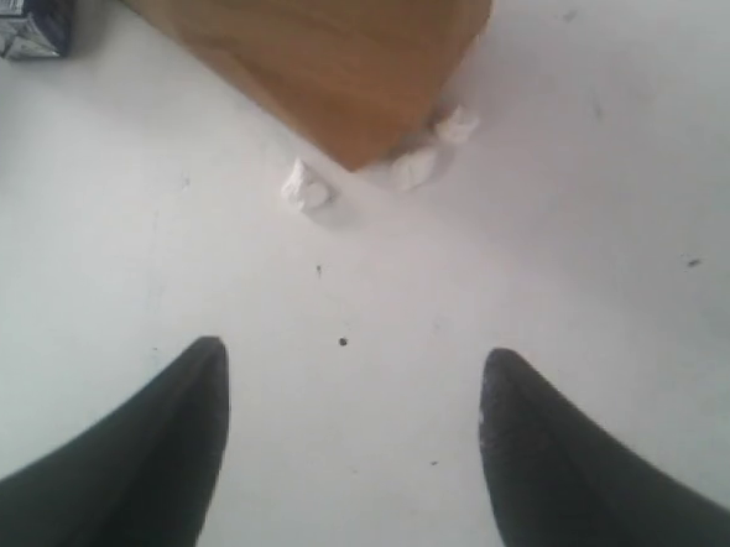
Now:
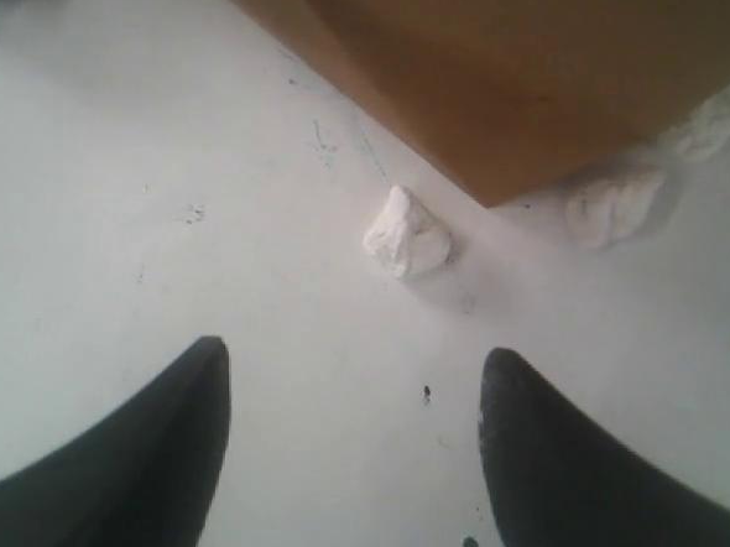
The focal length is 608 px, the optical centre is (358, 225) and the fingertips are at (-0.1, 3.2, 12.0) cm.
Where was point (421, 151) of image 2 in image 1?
[311, 141]
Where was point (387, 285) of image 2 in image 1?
[294, 213]
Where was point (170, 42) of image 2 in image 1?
[163, 86]
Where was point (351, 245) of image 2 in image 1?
[273, 193]
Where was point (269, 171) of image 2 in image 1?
[223, 154]
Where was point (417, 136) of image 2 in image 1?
[308, 133]
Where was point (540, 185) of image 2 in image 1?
[374, 157]
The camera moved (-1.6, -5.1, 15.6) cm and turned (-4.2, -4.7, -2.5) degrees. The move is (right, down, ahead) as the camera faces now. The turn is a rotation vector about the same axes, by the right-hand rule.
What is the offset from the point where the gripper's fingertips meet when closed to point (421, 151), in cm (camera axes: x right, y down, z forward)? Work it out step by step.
Same point in image 1: (311, 141)
Lens distortion: small
Corrected for the turn = (311, 141) rotated by (4.2, 4.7, 2.5) degrees = (365, 94)
Shift in y = 94 − 151 = -57 px
Pixels from centre = 94 − 225 = -131 px
Depth = (focal length × move down − pixels from centre × move ahead) / shift = (608 × (-5.1) − (-131) × 15.6) / (-57) = (-3100.8 − (-2043.6)) / (-57) = -1057.2 / (-57) = 18.5 cm
Right of the camera = (x − centre x) × depth / focal length = (421 − 358) × 18.5 / 608 = 1.9 cm
Down from the camera = (y − centre y) × depth / focal length = (151 − 225) × 18.5 / 608 = -2.3 cm
From the fingertips = (right, down, depth) − fingertips = (1.9, -2.3, 18.5) − (-0.1, 3.2, 12.0) = (2.0, -5.5, 6.5) cm
Between the fingers? no
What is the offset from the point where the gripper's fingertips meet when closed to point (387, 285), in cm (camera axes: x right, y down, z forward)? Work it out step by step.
Same point in image 1: (294, 213)
Lens distortion: small
Corrected for the turn = (294, 213) rotated by (4.2, 4.7, 2.5) degrees = (346, 167)
Shift in y = 167 − 285 = -118 px
Pixels from centre = 167 − 225 = -58 px
Depth = (focal length × move down − pixels from centre × move ahead) / shift = (608 × (-5.1) − (-58) × 15.6) / (-118) = (-3100.8 − (-904.8)) / (-118) = -2196 / (-118) = 18.6 cm
Right of the camera = (x − centre x) × depth / focal length = (387 − 358) × 18.6 / 608 = 0.9 cm
Down from the camera = (y − centre y) × depth / focal length = (285 − 225) × 18.6 / 608 = 1.8 cm
From the fingertips = (right, down, depth) − fingertips = (0.9, 1.8, 18.6) − (-0.1, 3.2, 12.0) = (1.0, -1.4, 6.6) cm
Between the fingers? no
